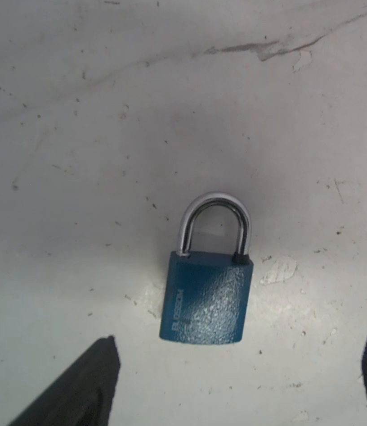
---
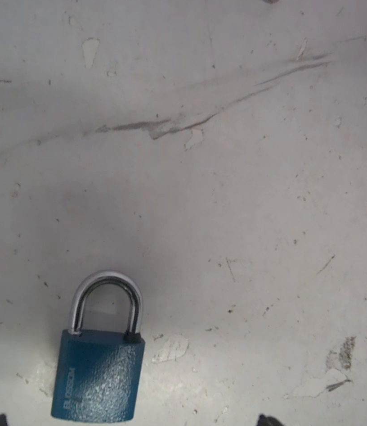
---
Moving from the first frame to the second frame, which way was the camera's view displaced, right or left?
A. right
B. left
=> A.
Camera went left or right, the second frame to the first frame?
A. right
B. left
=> B.
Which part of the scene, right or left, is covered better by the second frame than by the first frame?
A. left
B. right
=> B.
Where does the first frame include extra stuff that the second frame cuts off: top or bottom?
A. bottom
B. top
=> A.
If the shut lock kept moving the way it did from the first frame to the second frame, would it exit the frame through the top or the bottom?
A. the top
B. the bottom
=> B.
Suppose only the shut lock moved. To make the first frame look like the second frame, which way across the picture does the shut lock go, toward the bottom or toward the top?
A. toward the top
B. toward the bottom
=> B.
